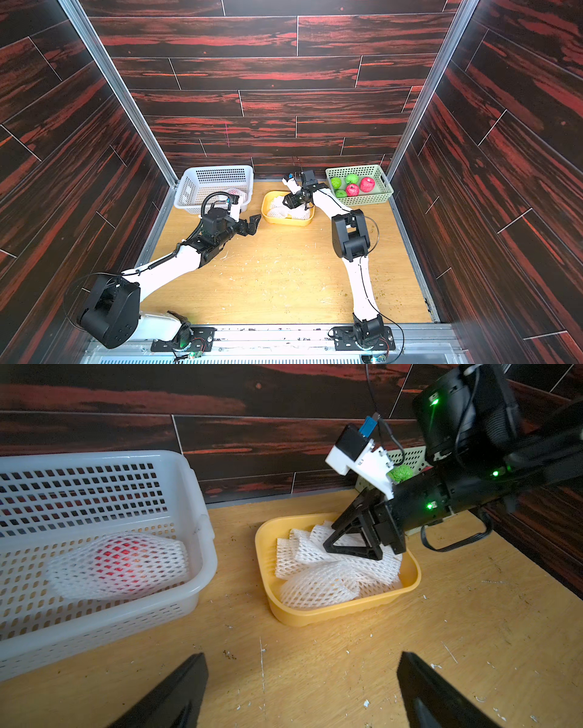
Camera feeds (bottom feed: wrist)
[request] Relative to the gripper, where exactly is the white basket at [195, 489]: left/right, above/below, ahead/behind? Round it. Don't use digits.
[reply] fourteen centimetres to the left, three centimetres up, twenty-two centimetres forward
